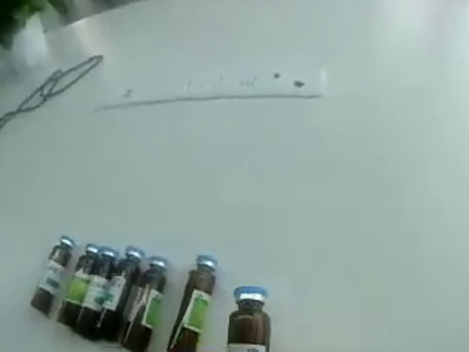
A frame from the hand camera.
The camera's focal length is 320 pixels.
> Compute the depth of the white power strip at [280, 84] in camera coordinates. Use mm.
338 mm
